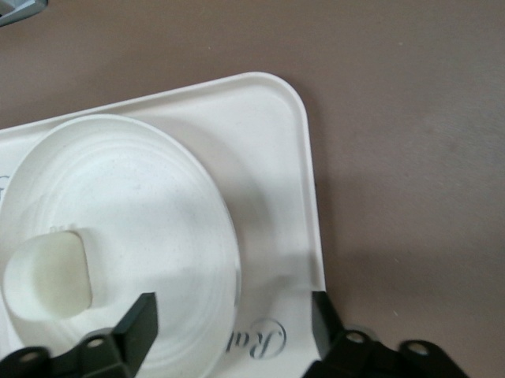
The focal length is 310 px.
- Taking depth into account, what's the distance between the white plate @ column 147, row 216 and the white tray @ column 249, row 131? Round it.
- The distance is about 10 cm.
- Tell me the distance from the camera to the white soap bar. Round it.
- About 21 cm.
